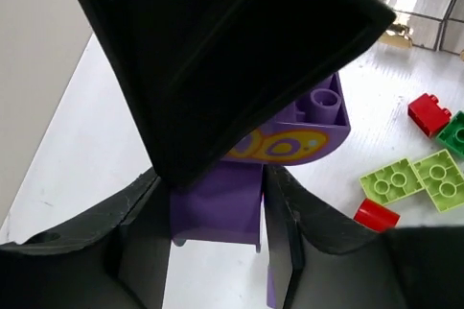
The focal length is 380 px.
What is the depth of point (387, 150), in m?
0.362
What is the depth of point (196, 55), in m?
0.084
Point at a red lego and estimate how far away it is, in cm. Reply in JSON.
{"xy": [431, 119], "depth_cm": 32.6}
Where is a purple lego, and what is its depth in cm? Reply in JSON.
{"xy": [310, 129], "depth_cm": 11.0}
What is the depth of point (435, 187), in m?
0.324
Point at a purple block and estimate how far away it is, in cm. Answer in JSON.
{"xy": [218, 210], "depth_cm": 13.2}
